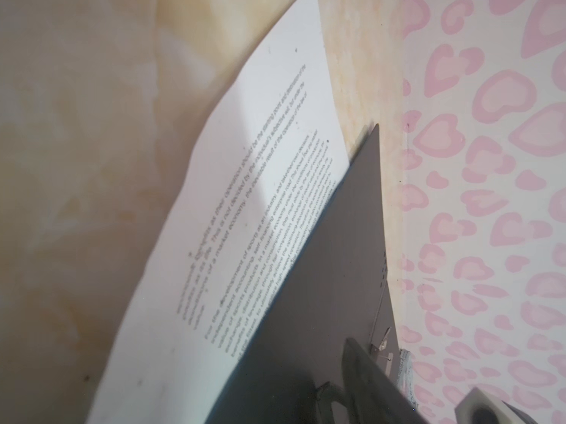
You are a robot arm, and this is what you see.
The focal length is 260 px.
Would the surface at (347, 126) be more than 100 millimetres from the camera in this shot? (Y/N)
Y
The surface at (360, 143) and the surface at (428, 339): which is further from the camera?
the surface at (428, 339)
is the surface at (118, 59) further away than 30 millimetres from cam
(Y/N)
Y
What is the depth value of the surface at (175, 324)?
approx. 93 millimetres
whats closer to the camera the surface at (523, 16) or the surface at (168, 10)
the surface at (168, 10)
